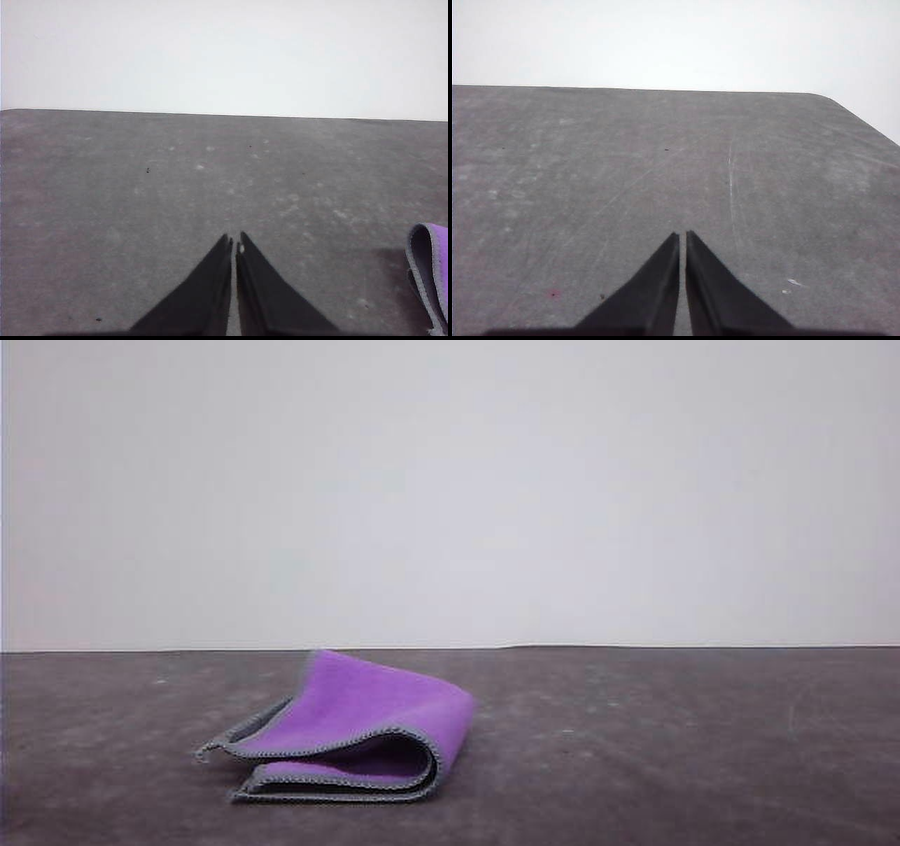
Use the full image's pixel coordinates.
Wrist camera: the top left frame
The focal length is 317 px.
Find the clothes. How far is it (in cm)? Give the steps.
Location: (428, 269)
Opposite edges: (427, 223), (427, 313)
Apparent size = 313 − 223 = 90 px
True size ≈ 7.8 cm
Depth = focal length × true size / apparent size = 317 × 7.8 / 90 = 27.5 cm
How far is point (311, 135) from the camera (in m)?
0.651
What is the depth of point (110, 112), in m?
0.705
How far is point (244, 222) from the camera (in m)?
0.371
